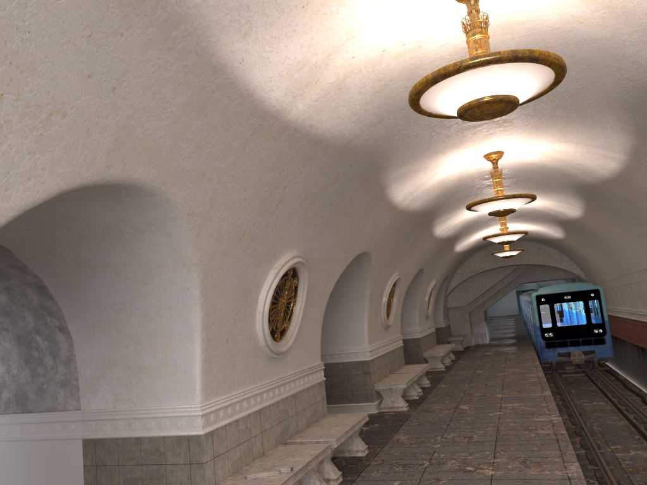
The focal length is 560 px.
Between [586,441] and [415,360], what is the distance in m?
6.18

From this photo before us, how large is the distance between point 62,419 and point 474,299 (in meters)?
19.7

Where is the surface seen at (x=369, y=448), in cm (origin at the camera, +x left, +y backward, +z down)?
(-64, -780, 286)

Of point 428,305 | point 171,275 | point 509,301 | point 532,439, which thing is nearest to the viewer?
point 171,275

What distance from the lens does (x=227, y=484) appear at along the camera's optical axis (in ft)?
16.2

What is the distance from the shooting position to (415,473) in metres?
6.38

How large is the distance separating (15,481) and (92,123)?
421 cm

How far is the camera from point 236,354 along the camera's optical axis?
558 cm

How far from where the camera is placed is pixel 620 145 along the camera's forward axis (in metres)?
7.01

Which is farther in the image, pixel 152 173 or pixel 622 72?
pixel 622 72

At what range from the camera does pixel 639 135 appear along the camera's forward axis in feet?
21.0

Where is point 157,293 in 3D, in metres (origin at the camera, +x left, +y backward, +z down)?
(1.45, -4.89, 0.44)

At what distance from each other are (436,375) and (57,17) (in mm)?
13955

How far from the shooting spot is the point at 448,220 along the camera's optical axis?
12.6 metres

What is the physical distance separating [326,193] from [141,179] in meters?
2.97

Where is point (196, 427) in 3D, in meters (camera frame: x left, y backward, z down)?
(1.10, -4.88, 1.61)

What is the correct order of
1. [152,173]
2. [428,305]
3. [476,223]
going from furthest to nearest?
1. [428,305]
2. [476,223]
3. [152,173]

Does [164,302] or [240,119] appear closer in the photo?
[240,119]

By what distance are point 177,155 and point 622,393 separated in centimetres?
1402

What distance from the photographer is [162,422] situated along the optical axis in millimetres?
4986

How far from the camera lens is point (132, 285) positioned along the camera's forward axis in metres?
4.90

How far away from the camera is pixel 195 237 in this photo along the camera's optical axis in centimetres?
449

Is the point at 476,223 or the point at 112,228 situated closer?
the point at 112,228
